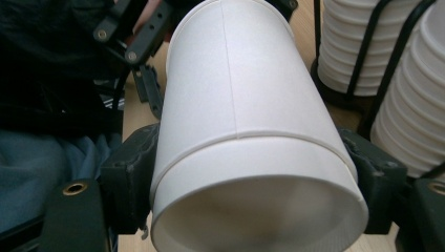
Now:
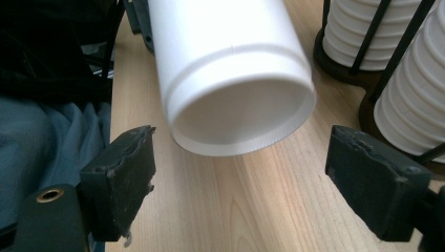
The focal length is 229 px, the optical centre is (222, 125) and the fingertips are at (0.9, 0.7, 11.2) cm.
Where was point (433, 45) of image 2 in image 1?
[411, 78]
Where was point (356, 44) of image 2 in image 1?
[347, 73]
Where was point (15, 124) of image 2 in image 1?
[35, 160]
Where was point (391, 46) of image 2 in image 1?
[379, 74]
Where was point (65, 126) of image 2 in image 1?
[80, 159]
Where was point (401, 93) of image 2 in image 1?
[391, 120]
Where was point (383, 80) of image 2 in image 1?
[375, 106]
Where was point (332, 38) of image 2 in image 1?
[325, 68]
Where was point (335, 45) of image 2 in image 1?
[328, 74]
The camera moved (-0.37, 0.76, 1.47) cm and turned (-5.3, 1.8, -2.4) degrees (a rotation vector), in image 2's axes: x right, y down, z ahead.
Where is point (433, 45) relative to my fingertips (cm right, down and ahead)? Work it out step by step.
Same point in image 1: (411, 78)
Lens distortion: small
Corrected for the turn = (411, 78) rotated by (5.3, -1.8, 2.4) degrees = (405, 65)
Shift in x = 405 - 433 = -28 px
Pixels from centre = 405 - 222 = 183 px
Depth = (focal length × move right - pixels from centre × move ahead) / shift = (229 × (-0.37) - 183 × 1.47) / (-28) = (-84.73 - 269.01) / (-28) = -353.74 / (-28) = 12.6 cm
Right of the camera ≈ 11.8 cm
Down from the camera ≈ -4.4 cm
Offset = (right, down, depth) - fingertips = (11.8, -4.4, 12.6) - (0.9, 0.7, 11.2) = (10.9, -5.1, 1.4) cm
Between the fingers? no
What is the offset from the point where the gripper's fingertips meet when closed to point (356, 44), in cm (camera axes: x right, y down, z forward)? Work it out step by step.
Same point in image 1: (347, 73)
Lens distortion: small
Corrected for the turn = (347, 73) rotated by (5.3, -1.8, 2.4) degrees = (343, 57)
Shift in x = 343 - 356 = -13 px
Pixels from centre = 343 - 222 = 121 px
Depth = (focal length × move right - pixels from centre × move ahead) / shift = (229 × (-0.37) - 121 × 1.47) / (-13) = (-84.73 - 177.87) / (-13) = -262.6 / (-13) = 20.2 cm
Right of the camera ≈ 12.0 cm
Down from the camera ≈ -7.2 cm
Offset = (right, down, depth) - fingertips = (12.0, -7.2, 20.2) - (0.9, 0.7, 11.2) = (11.1, -7.9, 9.0) cm
Between the fingers? no
